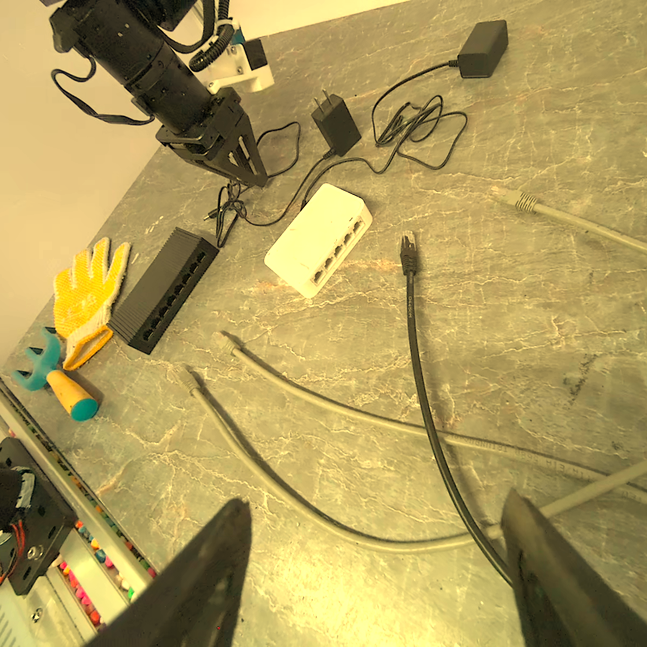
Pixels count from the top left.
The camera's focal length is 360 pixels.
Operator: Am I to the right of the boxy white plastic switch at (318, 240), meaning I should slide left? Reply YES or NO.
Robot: YES
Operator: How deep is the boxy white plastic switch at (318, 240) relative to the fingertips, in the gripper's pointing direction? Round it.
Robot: 11 in
